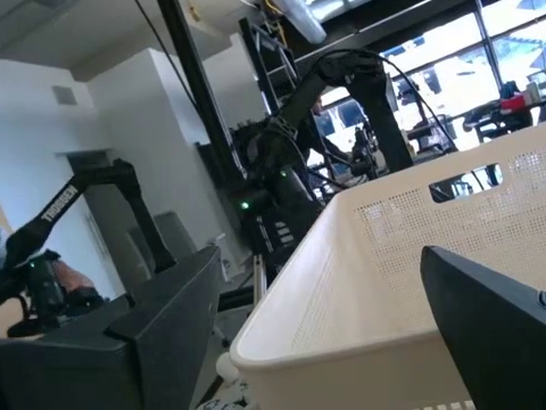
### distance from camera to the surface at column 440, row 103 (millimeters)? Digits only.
3873

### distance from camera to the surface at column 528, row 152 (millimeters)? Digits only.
314

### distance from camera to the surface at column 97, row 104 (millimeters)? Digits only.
4193

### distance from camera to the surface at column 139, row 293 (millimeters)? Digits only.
76

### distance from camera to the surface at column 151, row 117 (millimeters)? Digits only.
3966

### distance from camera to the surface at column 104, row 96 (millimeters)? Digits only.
4157

